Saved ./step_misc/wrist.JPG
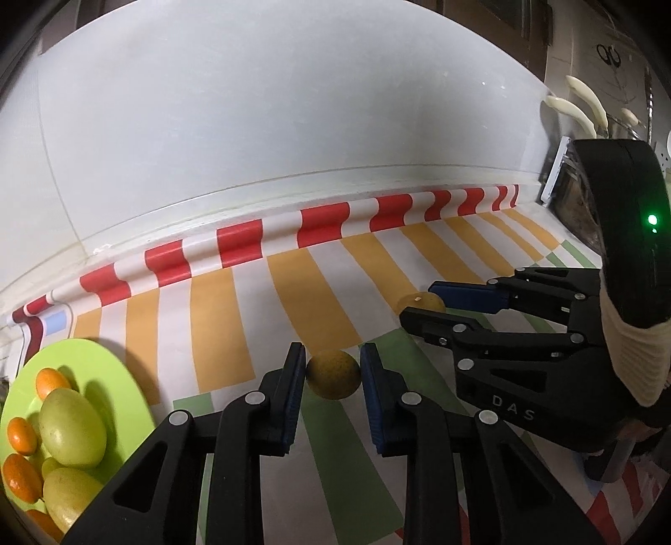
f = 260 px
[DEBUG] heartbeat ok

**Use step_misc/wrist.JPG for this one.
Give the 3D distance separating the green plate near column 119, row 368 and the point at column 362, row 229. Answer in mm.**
238 mm

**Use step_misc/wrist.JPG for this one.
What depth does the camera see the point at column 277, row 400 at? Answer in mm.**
80 mm

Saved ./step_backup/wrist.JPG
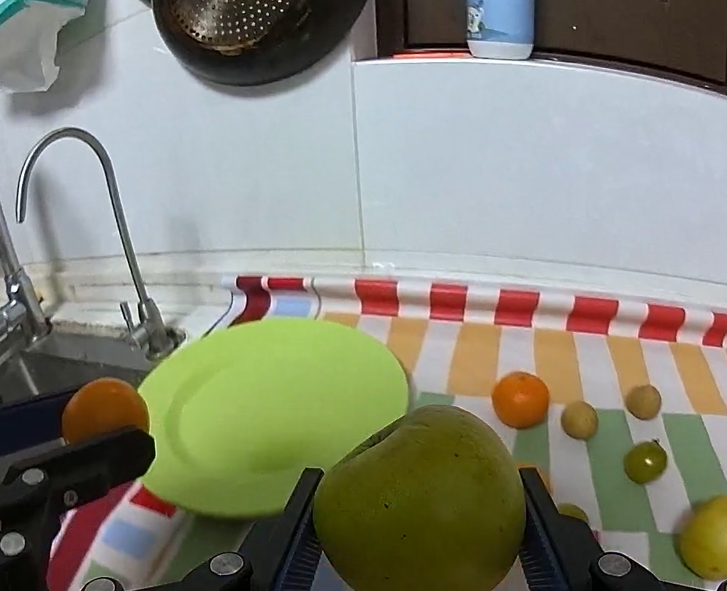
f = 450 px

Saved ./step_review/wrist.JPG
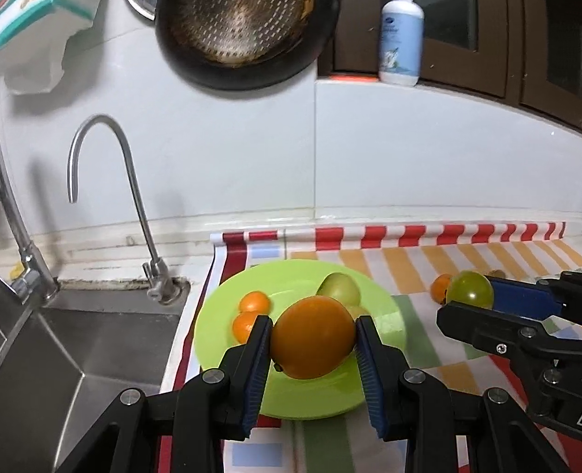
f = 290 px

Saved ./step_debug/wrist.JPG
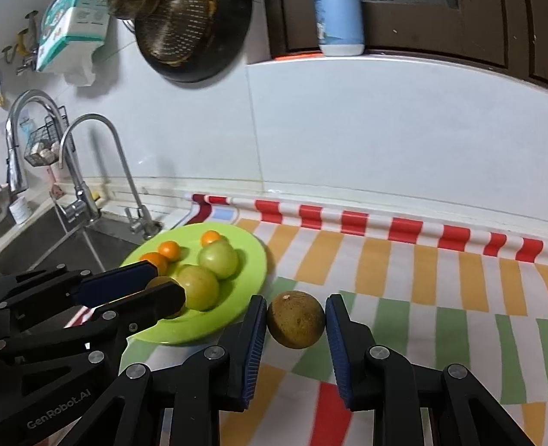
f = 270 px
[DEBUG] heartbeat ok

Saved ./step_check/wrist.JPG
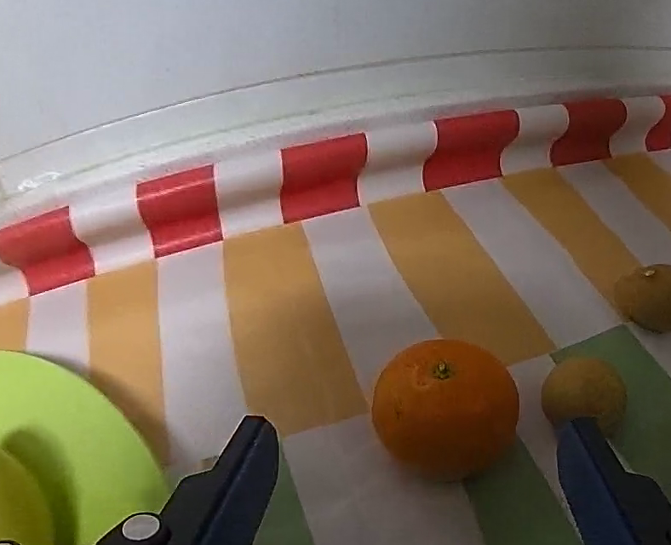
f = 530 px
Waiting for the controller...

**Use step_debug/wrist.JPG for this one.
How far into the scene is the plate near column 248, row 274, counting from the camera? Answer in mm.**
317 mm

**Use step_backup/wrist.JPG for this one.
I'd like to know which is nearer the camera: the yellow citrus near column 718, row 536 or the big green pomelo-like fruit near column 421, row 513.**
The big green pomelo-like fruit

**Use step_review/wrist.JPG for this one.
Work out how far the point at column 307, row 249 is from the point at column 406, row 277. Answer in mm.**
152 mm

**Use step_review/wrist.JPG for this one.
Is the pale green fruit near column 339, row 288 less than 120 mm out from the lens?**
No

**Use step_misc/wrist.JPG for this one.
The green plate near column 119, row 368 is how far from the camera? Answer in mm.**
116 mm

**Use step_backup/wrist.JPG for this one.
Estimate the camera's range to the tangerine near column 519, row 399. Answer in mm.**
288 mm

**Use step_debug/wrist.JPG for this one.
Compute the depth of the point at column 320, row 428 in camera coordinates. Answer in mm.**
167 mm

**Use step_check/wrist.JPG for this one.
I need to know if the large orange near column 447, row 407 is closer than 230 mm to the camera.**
Yes

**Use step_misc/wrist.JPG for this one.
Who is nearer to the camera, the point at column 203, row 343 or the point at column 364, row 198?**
The point at column 203, row 343

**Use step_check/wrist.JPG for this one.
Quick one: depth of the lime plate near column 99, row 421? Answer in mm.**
151 mm

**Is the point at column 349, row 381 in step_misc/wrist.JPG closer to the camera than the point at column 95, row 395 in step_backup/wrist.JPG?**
Yes

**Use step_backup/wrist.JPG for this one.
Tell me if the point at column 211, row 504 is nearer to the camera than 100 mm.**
No

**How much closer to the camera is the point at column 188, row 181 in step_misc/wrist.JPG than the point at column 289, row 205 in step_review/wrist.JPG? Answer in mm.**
250 mm

